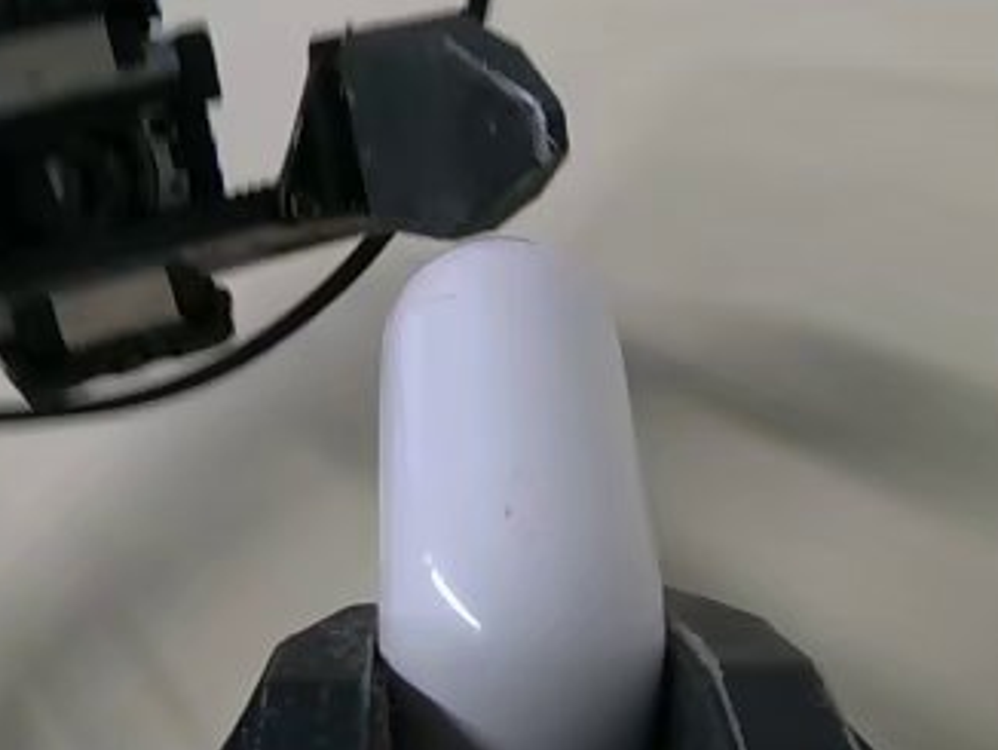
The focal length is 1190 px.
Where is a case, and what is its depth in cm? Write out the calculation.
Location: (515, 515)
Endpoints: (381, 575), (659, 575)
Span in pixels = 659 - 381 = 278 px
Physical span ~ 2.0 cm
Distance from the camera = focal length * physical span / span in pixels = 1190 * 2.0 / 278 = 8.6 cm
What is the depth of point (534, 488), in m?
0.085
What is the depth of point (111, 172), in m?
0.180
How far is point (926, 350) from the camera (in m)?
0.228
